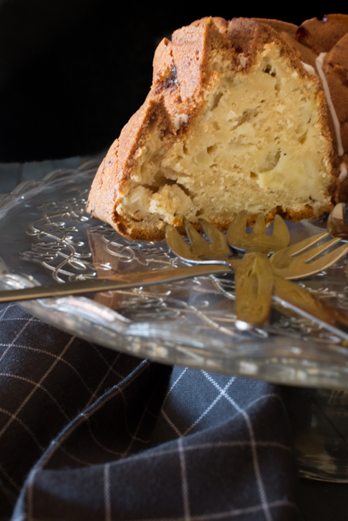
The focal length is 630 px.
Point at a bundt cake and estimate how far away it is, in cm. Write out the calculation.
Position in the image: (220, 134)
Endpoints: (97, 218), (329, 53)
Size in the image = sqrt((329 - 97)^2 + (218 - 53)^2) = 285 px
Real size: about 10.5 cm
Distance = focal length * real size / size in the image = 630 * 10.5 / 285 = 23.2 cm
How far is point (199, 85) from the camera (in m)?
0.22
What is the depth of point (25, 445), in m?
0.19
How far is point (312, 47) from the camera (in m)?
0.25
